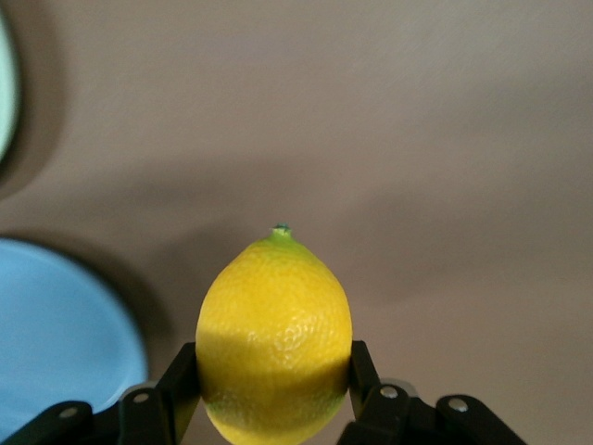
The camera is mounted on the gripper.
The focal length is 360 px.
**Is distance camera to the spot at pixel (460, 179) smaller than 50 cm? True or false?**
True

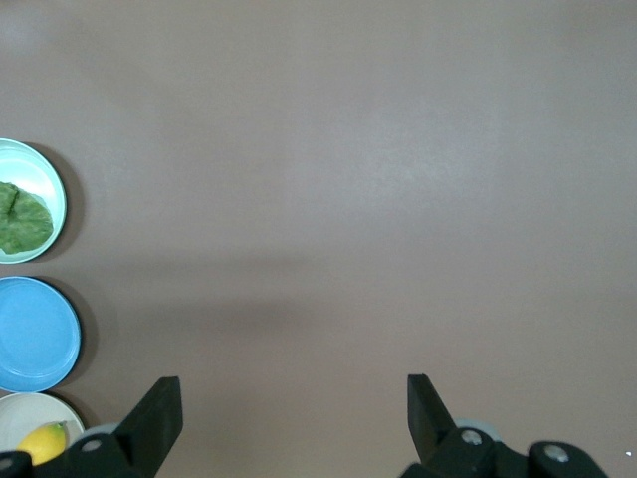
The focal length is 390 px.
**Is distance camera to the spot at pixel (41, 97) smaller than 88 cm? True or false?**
True

